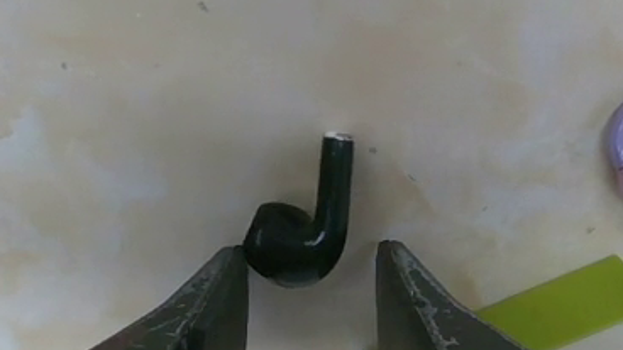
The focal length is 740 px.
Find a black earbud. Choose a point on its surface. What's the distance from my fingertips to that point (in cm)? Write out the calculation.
Where the fingertips would meet: pixel (309, 265), depth ≈ 14.9 cm
Black earbud: pixel (295, 242), depth ≈ 14.5 cm
Forward = object depth − fingertip depth = 14.5 − 14.9 = -0.4 cm
Right of the fingertips ≈ -0.3 cm
Down from the fingertips ≈ -0.5 cm
Total distance = √(forward² + right² + down²) = √((-0.4)² + (-0.3)² + (-0.5)²) = 0.7 cm
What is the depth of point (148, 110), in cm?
13.4
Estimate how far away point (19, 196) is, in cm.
13.8
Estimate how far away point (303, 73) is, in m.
0.136
